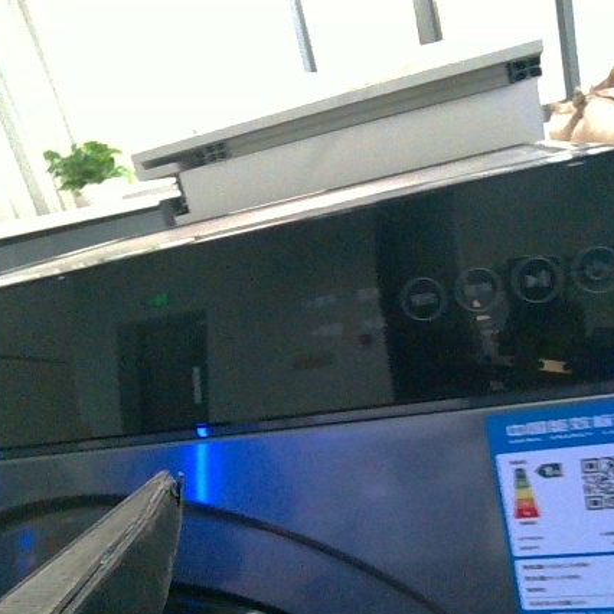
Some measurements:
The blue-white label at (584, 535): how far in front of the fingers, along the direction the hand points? 10.2 cm
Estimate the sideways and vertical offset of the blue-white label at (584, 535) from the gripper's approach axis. Right: 9.3 cm, down: 12.5 cm
